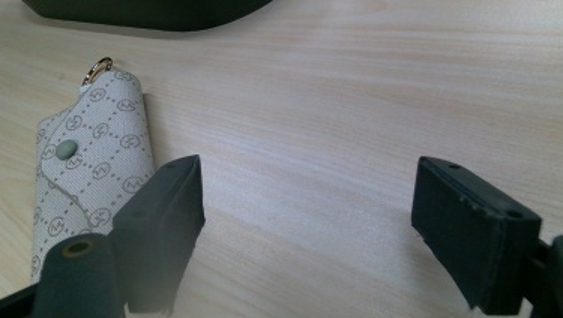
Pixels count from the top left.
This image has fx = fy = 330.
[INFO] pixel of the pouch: (89, 171)
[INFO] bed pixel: not in the image
